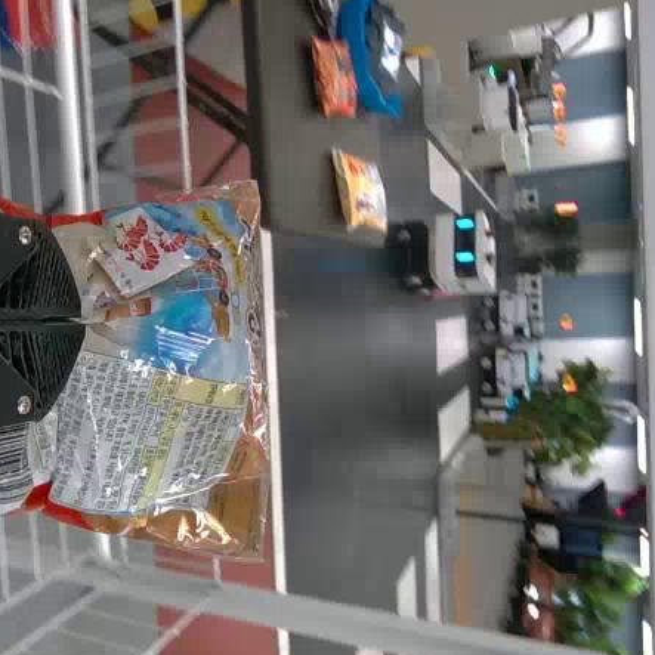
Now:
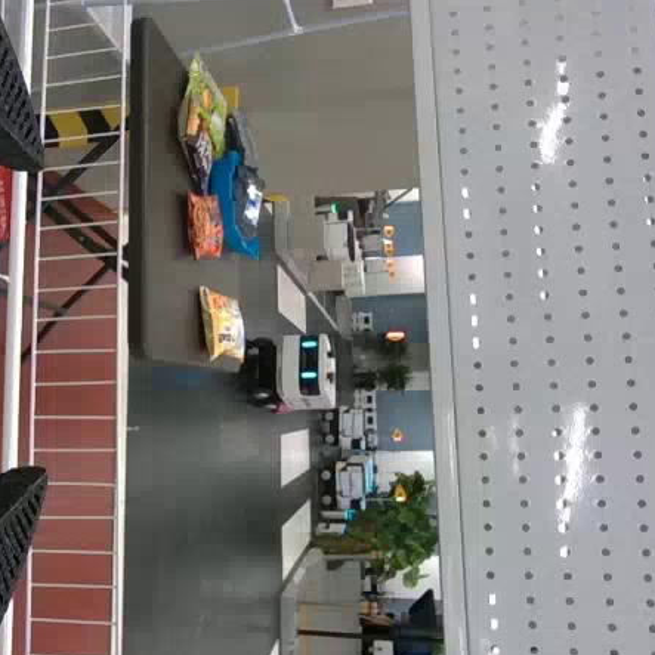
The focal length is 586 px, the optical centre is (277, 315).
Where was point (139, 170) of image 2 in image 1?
[253, 13]
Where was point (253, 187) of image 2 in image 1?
[390, 29]
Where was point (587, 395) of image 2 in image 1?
out of view
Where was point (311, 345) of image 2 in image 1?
[467, 225]
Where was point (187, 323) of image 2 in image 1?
[319, 190]
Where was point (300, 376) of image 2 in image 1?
[455, 257]
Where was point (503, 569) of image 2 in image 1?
out of view
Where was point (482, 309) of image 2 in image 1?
out of view
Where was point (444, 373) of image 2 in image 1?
out of view
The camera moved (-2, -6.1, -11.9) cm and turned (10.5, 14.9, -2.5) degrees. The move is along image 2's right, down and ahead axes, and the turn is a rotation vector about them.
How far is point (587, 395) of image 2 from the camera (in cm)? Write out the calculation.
In image 1: out of view, so can't triangulate
Estimated depth: about 39.2 cm
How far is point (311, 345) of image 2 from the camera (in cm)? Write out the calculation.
In image 1: (467, 225)
Lens distortion: small
Without the rotation = (467, 225) rotated by (-10.5, -14.9, 2.5) degrees = (308, 340)
Disparity in y = 340 - 345 = -5 px, too small to triangulate
Estimated depth: about 496.1 cm
